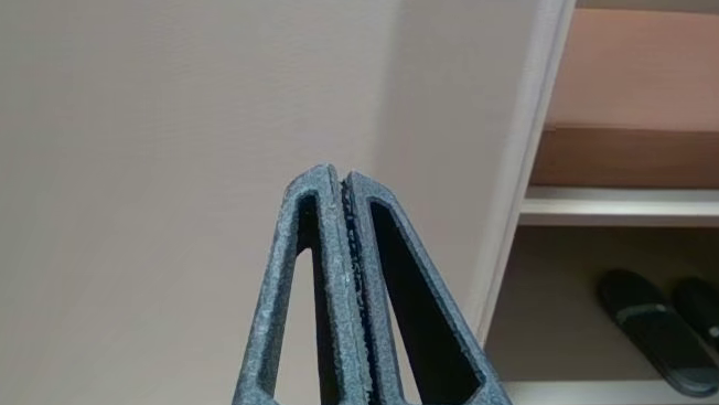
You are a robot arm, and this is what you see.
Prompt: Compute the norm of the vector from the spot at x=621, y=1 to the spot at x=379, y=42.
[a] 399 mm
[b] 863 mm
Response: [b]

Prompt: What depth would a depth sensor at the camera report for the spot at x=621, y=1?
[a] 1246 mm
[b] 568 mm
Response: [a]

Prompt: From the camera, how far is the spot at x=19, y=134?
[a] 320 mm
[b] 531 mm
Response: [b]

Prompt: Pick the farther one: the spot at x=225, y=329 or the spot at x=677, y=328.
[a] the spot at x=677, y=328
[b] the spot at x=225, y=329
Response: [a]

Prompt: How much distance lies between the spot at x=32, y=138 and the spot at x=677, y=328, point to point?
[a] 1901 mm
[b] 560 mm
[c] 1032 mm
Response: [c]

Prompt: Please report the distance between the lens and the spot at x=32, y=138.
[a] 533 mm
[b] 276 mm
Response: [a]

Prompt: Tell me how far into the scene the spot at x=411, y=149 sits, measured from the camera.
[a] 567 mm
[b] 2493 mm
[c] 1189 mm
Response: [a]

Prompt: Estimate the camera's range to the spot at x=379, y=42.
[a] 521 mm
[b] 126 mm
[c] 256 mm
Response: [a]

